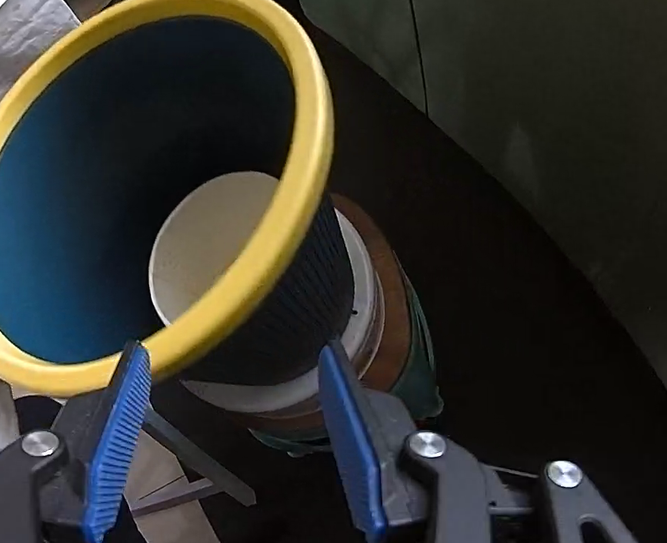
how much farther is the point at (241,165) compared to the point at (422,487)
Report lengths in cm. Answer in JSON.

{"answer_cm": 26.1}

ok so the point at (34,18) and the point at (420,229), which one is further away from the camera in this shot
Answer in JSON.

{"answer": "point at (420,229)"}

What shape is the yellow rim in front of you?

The yellow rim is round, like a ring.

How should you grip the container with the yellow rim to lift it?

Pinch its rim firmly between your fingers and lift it slowly so it stays steady.

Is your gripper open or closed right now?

Your gripper is open, with a gap between its two blue-padded fingers.

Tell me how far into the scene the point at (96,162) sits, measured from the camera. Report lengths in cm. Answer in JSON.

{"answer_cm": 30.5}

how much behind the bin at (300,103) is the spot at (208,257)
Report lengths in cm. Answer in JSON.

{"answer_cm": 10.7}

